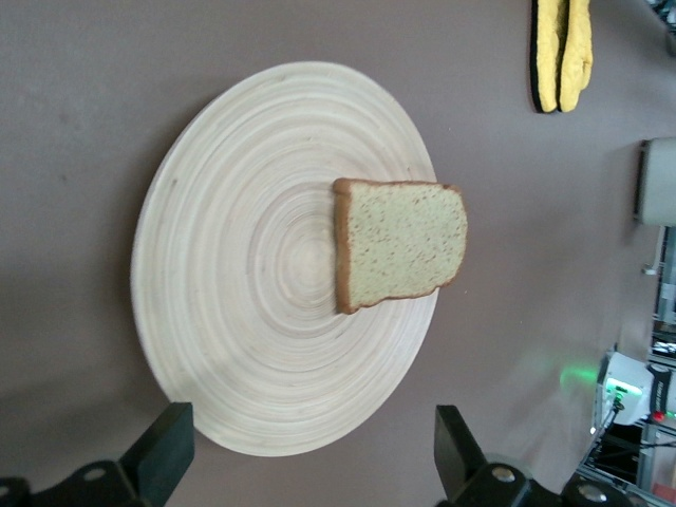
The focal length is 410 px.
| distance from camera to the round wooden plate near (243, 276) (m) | 0.295 |
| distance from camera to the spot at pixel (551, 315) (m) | 0.789 |
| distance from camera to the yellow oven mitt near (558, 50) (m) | 0.614 |
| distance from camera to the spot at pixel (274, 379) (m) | 0.318 |
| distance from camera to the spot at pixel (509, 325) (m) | 0.652 |
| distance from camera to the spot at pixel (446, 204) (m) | 0.391 |
